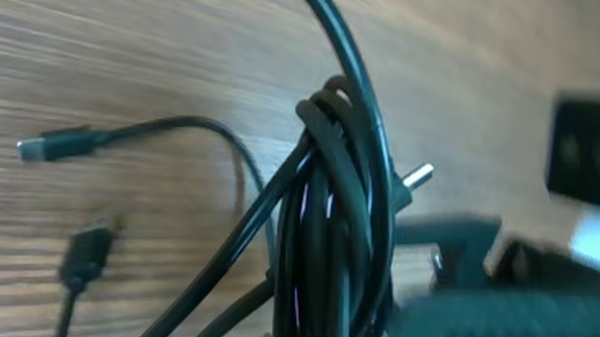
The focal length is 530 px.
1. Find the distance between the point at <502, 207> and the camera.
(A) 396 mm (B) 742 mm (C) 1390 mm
(A) 396 mm
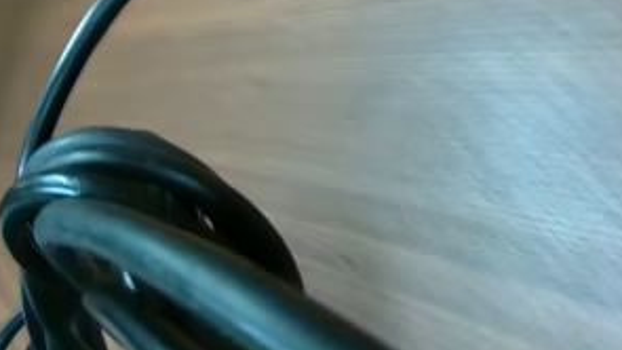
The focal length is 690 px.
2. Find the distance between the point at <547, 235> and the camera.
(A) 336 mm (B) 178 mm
(B) 178 mm
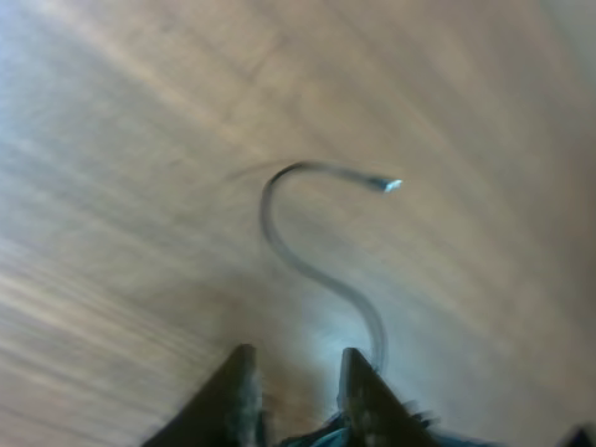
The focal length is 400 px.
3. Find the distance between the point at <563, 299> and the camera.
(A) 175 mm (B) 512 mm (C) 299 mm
(B) 512 mm
